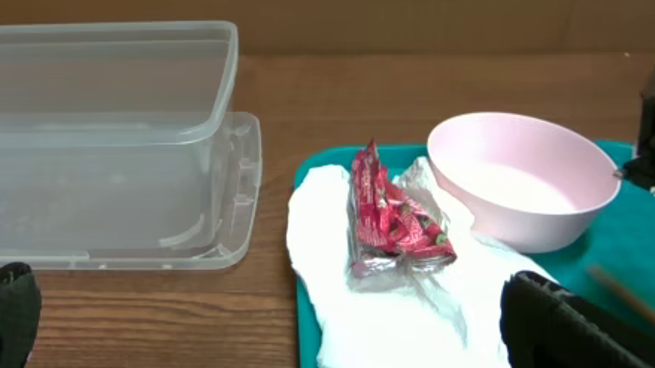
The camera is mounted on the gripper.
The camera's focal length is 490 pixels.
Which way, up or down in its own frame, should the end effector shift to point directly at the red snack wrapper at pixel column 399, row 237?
It's down.
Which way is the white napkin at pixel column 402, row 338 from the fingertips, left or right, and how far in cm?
Estimate: 6.8 centimetres right.
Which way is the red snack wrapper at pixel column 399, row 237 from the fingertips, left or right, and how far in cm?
Estimate: 7.8 centimetres right.
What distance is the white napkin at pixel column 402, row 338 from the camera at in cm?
Approximately 25.2 centimetres.
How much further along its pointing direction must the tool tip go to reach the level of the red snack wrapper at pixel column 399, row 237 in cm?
16.5 centimetres along the approach axis.
